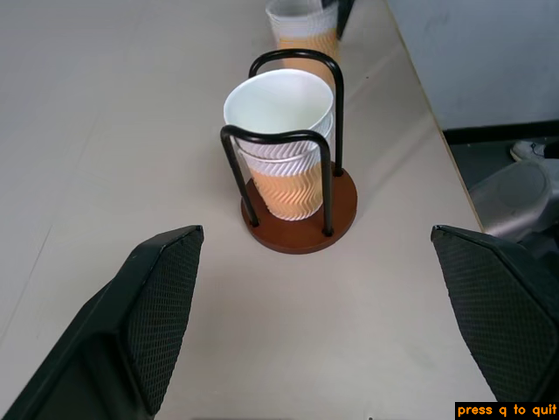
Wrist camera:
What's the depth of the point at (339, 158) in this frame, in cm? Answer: 29.7
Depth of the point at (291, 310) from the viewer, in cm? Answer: 26.6
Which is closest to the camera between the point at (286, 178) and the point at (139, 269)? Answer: point at (139, 269)
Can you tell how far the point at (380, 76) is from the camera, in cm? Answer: 39.7
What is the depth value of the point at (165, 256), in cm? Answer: 7.6
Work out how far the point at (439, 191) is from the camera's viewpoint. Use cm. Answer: 30.5
